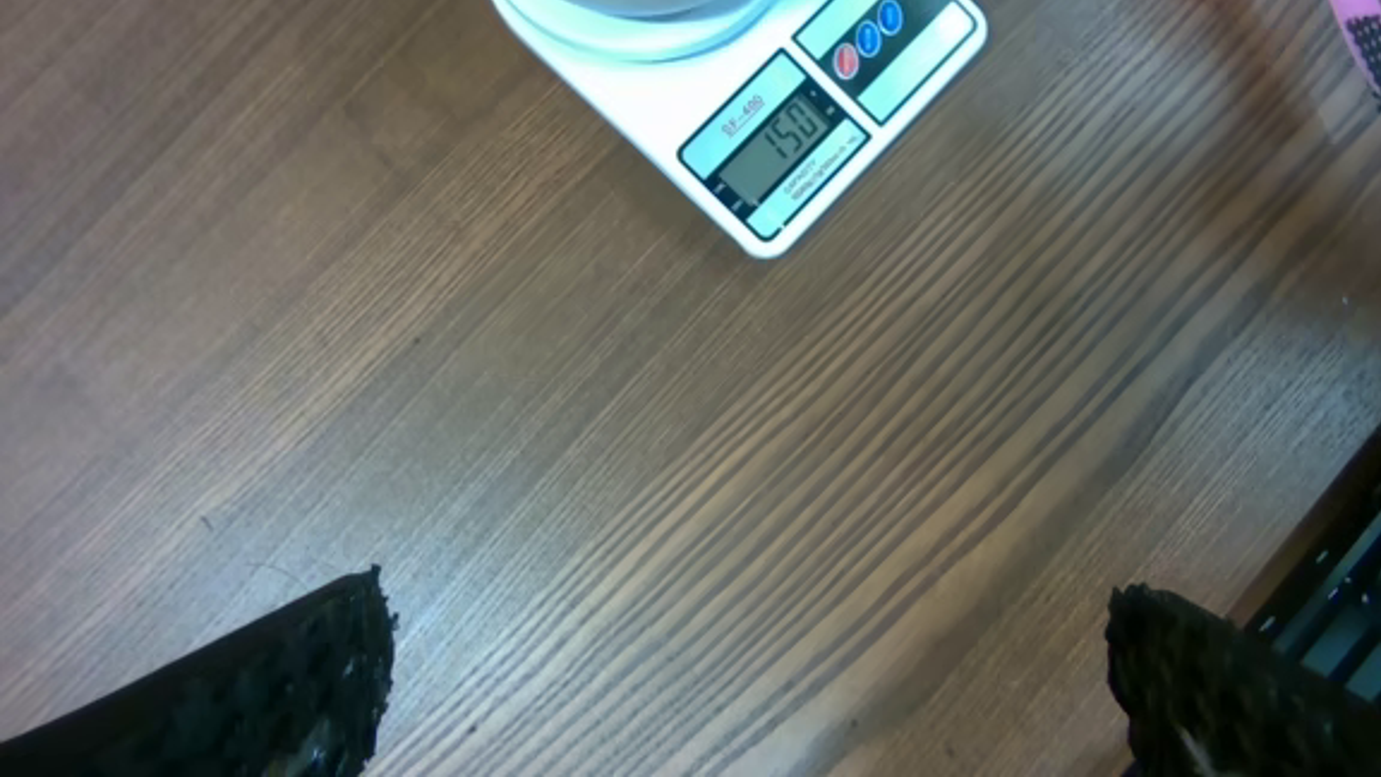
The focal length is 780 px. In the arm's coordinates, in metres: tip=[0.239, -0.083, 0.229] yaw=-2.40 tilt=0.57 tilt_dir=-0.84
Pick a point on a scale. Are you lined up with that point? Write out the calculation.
Scale: pixel (763, 89)
Spot straight below the gripper: (767, 489)
Offset right in the image ≈ -0.003 m
Offset up in the image ≈ 0.170 m
Image right, in the arm's axes = (cos(yaw), sin(yaw)) = (cos(-2.40), sin(-2.40)) = (-0.737, -0.675)
Image up, in the arm's axes = (-sin(yaw), cos(yaw)) = (0.675, -0.737)
Move = offset right × image right + offset up × image up = -0.003 × (-0.737, -0.675) + 0.170 × (0.675, -0.737) = (0.117, -0.123) m
Target = tip + move = (0.239, -0.083) + (0.117, -0.123) = (0.356, -0.206) m
Length of the move = √(0.117² + (-0.123)²) = 0.170 m
Lined up (within 0.02 m)? 0.170 ≥ 0.02, so no
